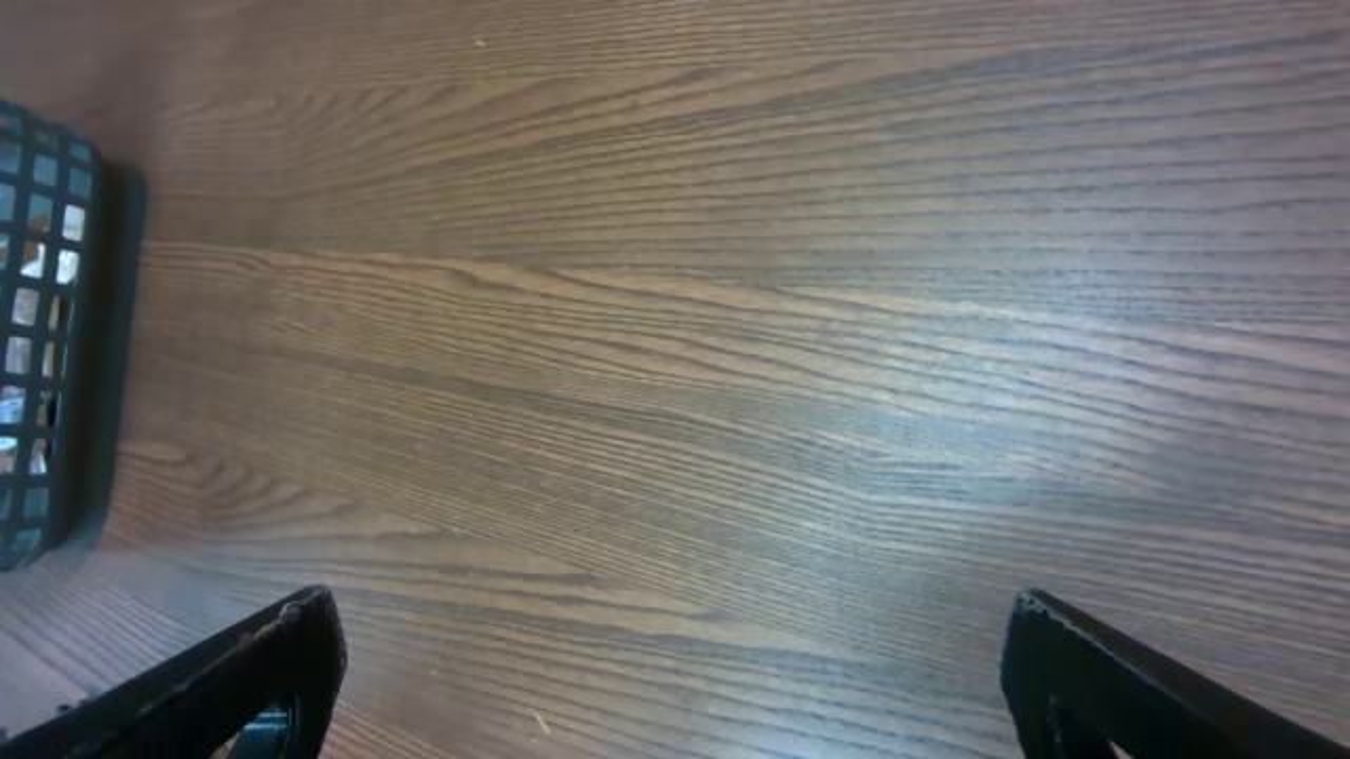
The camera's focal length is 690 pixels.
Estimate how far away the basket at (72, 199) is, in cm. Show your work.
Real size ~ 33.0 cm
Edge pixels: (72, 133), (72, 540)
Apparent size = 540 - 133 = 407 px
Depth = focal length * real size / apparent size = 690 * 33.0 / 407 = 55.9 cm
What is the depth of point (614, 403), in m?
0.374
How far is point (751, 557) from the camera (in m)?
0.332
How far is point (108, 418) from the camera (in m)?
0.565
